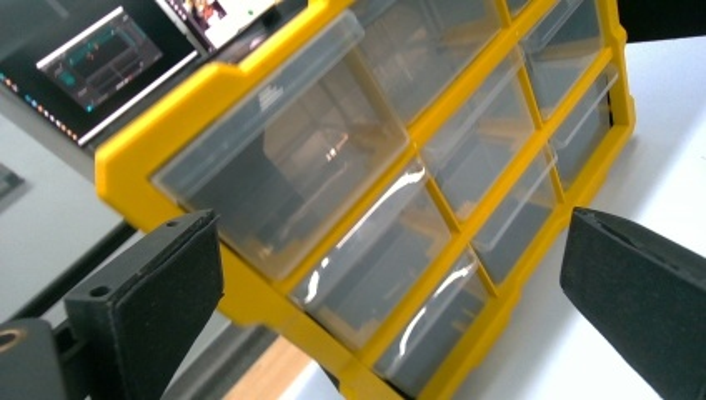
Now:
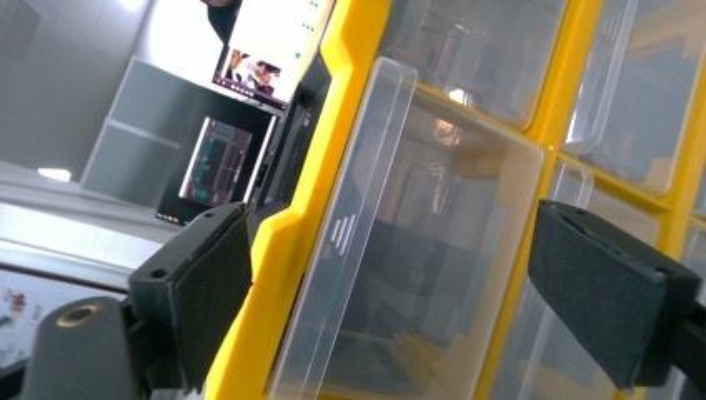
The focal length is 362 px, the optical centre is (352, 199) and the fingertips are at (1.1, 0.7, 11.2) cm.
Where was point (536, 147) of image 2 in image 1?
[408, 138]
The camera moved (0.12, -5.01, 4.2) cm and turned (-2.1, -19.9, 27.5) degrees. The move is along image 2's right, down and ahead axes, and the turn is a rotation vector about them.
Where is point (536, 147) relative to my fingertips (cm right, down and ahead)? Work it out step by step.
Match in image 1: (408, 138)
Lens distortion: small
Without the rotation = (408, 138) rotated by (2.1, 19.9, -27.5) degrees = (501, 64)
Parallax in y = 64 - 147 = -83 px
Pixels from centre = 64 - 199 = -135 px
Depth = (focal length × move down - pixels from centre × move ahead) / parallax = (362 × (-5.01) - (-135) × 4.2) / (-83) = (-1813.62 - (-567)) / (-83) = -1246.62 / (-83) = 15.0 cm
Right of the camera = (x - centre x) × depth / focal length = (536 - 352) × 15.0 / 362 = 7.6 cm
Down from the camera = (y - centre y) × depth / focal length = (147 - 199) × 15.0 / 362 = -2.2 cm
From the fingertips = (right, down, depth) - fingertips = (7.6, -2.2, 15.0) - (1.1, 0.7, 11.2) = (6.5, -2.9, 3.8) cm
Would closing now pinch that exact spot? no
